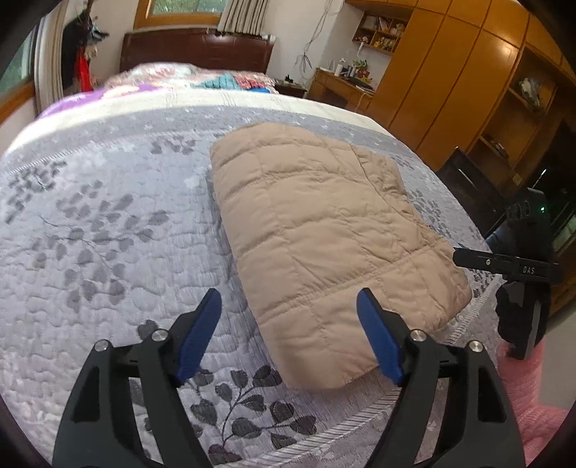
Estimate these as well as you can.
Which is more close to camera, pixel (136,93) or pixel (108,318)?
pixel (108,318)

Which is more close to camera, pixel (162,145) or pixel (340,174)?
pixel (340,174)

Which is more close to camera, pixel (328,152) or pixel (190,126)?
pixel (328,152)

